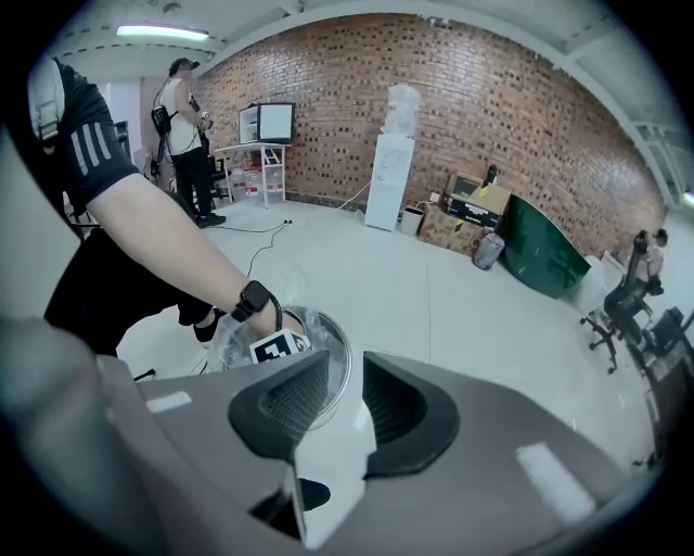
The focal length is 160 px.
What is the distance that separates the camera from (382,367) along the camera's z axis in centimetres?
8.2

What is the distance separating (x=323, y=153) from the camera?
1.647 meters

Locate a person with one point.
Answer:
(188, 109)

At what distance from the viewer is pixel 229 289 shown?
209 millimetres

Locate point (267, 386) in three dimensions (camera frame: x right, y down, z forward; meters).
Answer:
(-0.037, 0.053, 0.063)

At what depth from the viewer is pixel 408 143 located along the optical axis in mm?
1051

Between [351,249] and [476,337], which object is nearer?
[476,337]

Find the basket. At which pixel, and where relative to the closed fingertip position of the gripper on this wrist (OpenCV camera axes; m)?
(332, 339), offset (-0.025, 0.088, 0.227)

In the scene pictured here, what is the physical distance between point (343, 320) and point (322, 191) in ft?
5.740

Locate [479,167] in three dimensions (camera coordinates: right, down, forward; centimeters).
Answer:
(132.6, -105.2, 119.6)

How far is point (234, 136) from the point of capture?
68.76 inches

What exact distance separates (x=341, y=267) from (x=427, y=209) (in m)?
1.034

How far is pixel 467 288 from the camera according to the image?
966mm

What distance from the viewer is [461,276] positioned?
1.070 metres

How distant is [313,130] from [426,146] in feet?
4.117

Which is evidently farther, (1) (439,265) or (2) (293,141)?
(2) (293,141)

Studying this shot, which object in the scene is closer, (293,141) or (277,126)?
(277,126)

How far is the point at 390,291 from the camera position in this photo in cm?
87.7

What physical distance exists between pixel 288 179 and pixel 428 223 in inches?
71.43
